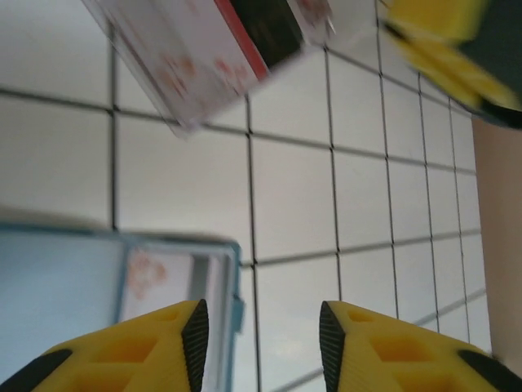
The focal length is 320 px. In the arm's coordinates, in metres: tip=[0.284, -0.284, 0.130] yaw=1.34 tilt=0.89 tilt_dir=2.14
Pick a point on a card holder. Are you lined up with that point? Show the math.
Card holder: at (73, 277)
Where the gripper would land if lowered vertically: (128, 278)
Offset right in the picture ≈ -0.028 m
Offset up in the picture ≈ 0.002 m
Picture right, in the arm's axes = (cos(yaw), sin(yaw)) = (cos(1.34), sin(1.34)) = (0.229, 0.973)
Picture up, in the arm's axes = (-sin(yaw), cos(yaw)) = (-0.973, 0.229)
Move = offset right × picture right + offset up × picture up = -0.028 × (0.229, 0.973) + 0.002 × (-0.973, 0.229) = (-0.008, -0.027) m
Goal = tip + move = (0.284, -0.284) + (-0.008, -0.027) = (0.276, -0.311) m
Length of the move = √((-0.008)² + (-0.027)²) = 0.028 m
Lined up (within 0.02 m)? 0.028 ≥ 0.02, so no
